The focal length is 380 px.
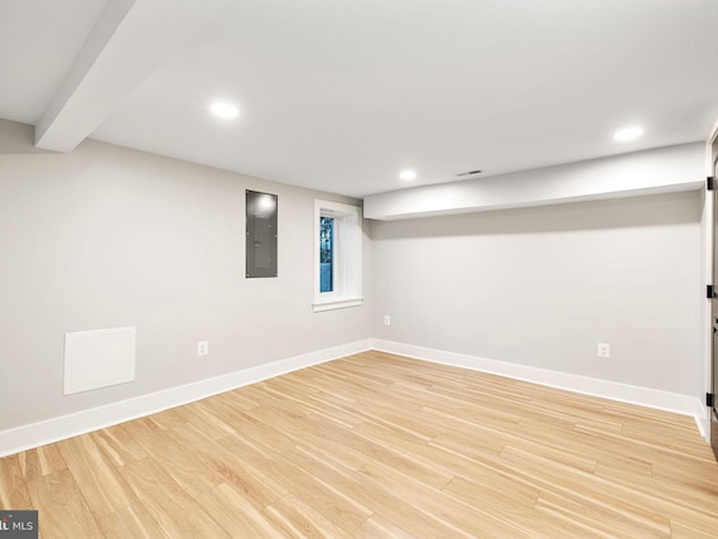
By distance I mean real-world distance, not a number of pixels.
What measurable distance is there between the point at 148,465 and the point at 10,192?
6.31 ft

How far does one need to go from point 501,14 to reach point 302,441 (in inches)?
103

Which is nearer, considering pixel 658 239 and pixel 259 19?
pixel 259 19

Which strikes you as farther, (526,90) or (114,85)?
(526,90)

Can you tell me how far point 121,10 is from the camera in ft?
4.08

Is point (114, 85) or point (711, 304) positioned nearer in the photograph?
point (114, 85)

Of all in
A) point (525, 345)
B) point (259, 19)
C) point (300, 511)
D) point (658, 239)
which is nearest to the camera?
point (259, 19)

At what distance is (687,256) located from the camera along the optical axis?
309cm

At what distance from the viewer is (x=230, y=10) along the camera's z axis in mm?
1379

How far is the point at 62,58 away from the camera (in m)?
1.71

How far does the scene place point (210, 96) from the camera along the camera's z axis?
204 cm

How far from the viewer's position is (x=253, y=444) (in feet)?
8.31

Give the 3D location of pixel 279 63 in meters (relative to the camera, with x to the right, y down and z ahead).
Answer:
(-0.37, -0.95, 1.72)

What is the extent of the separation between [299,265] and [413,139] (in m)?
2.11

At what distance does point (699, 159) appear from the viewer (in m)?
2.73

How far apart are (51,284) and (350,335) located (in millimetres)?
3241

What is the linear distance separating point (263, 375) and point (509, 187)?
311 cm

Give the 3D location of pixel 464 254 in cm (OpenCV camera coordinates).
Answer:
(123, -17, 438)

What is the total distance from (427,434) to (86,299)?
2.65 meters

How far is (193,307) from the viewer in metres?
3.32

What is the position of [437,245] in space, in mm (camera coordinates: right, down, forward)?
(959, -292, 4625)

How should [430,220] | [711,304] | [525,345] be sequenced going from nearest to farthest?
[711,304]
[525,345]
[430,220]

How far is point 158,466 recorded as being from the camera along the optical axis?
2253 millimetres
